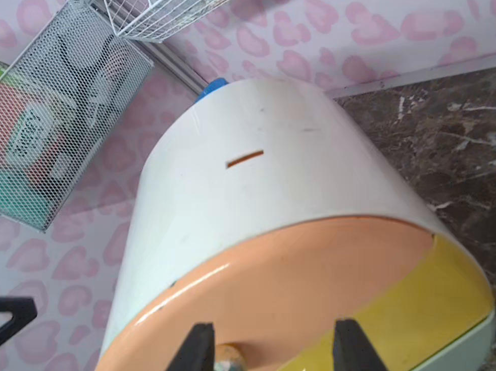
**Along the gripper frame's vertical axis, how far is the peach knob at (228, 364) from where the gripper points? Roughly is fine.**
Go 0.07 m down.

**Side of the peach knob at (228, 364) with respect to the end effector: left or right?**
It's left for the peach knob at (228, 364).

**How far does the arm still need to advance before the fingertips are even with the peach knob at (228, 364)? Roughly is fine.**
Around 0.04 m forward.

